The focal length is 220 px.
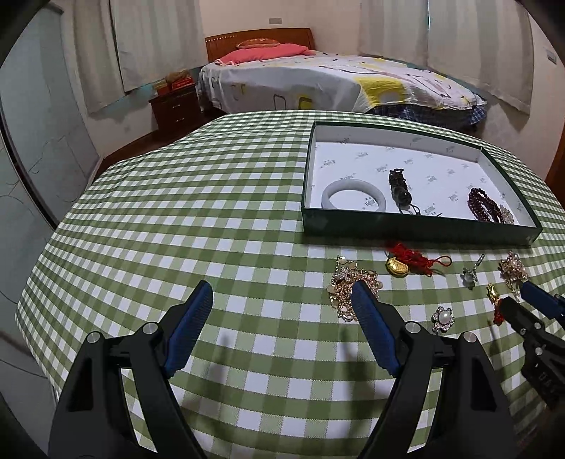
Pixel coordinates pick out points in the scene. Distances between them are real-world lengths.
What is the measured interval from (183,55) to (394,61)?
6.677 ft

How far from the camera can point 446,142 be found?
0.923 feet

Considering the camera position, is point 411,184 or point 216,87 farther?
point 216,87

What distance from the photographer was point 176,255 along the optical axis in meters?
0.203

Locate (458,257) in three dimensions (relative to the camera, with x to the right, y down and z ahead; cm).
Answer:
(17.7, 3.0, 16.6)

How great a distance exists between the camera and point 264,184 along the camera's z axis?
0.269 meters

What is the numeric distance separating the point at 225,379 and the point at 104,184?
0.458m

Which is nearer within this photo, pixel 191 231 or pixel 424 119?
pixel 191 231

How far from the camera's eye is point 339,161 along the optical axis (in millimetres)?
290

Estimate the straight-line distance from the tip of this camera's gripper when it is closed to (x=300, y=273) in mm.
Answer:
50

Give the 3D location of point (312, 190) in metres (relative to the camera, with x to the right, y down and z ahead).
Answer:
(0.034, -0.043, 0.248)

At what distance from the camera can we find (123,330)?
14.5 centimetres

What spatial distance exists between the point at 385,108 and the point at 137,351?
2.410ft

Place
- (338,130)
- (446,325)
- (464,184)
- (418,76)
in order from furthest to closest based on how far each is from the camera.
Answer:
(418,76)
(338,130)
(464,184)
(446,325)

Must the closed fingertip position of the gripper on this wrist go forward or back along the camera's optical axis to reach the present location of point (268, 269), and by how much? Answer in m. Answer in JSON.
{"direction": "forward", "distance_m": 0.054}

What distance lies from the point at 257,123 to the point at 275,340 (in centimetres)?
48.3

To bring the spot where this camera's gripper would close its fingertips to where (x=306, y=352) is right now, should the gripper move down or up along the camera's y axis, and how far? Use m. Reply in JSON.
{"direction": "down", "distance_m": 0.052}

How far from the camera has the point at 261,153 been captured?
327 mm

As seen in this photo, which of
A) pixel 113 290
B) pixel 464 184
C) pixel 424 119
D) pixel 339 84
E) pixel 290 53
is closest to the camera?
pixel 113 290

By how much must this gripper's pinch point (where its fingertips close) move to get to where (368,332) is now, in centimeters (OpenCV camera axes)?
(4.0, 1.4, -4.3)

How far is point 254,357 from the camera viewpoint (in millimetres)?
133

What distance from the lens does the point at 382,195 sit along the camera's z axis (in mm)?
222

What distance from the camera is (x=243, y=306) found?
0.531ft

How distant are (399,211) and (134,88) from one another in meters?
2.426

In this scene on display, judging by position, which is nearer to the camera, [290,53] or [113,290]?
[113,290]

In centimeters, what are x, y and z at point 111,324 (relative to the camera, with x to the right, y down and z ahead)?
(-16.8, 9.5, 14.8)

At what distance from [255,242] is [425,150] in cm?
32.7
